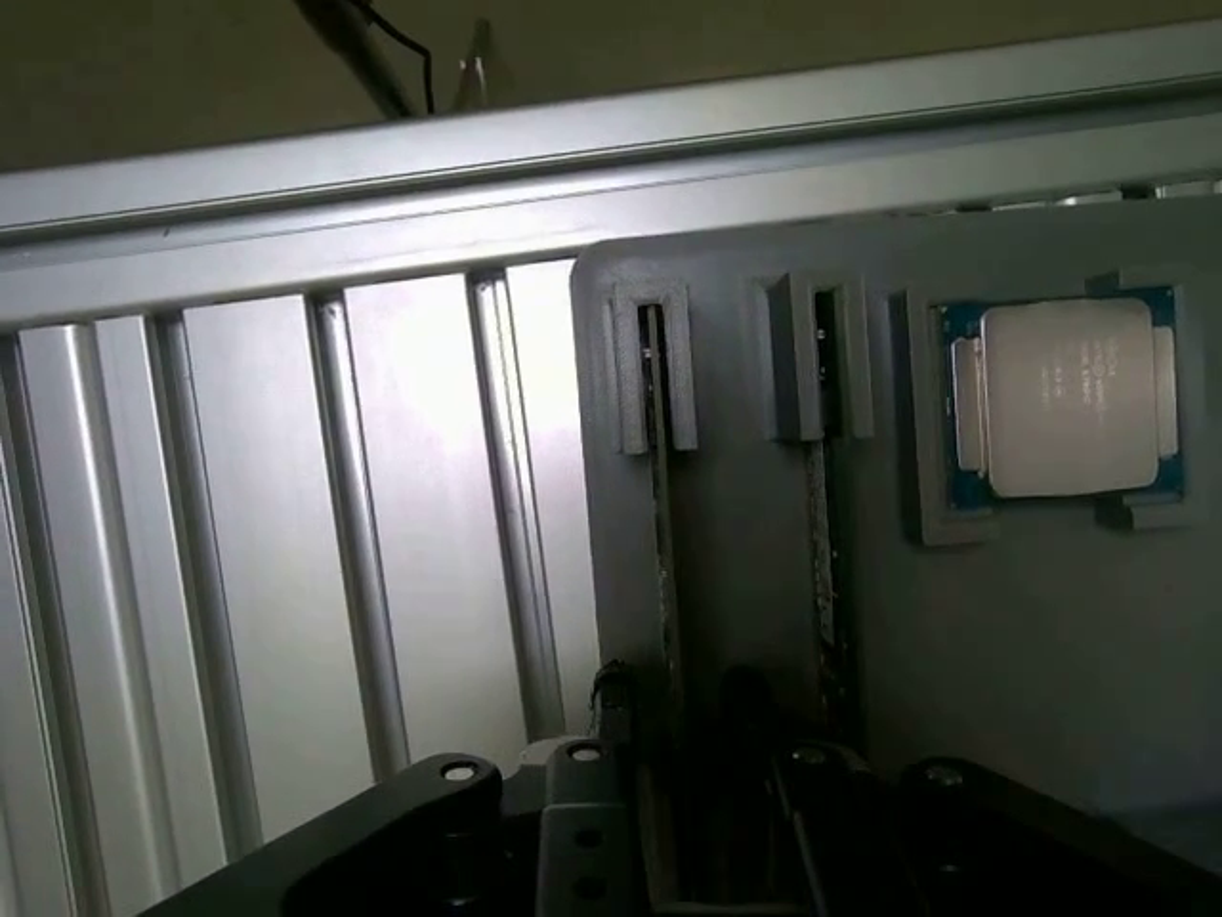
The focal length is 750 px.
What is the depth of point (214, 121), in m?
1.057
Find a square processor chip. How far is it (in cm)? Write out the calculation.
Pixel: (1062, 383)
Opposite edges: (948, 406), (1175, 389)
Size in the image = sqrt((1175 - 948)^2 + (406 - 389)^2) = 228 px
Real size ≈ 5.0 cm
Depth = focal length * real size / size in the image = 750 * 5.0 / 228 = 16.4 cm
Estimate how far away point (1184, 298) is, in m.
0.162
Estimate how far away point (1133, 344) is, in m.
0.159
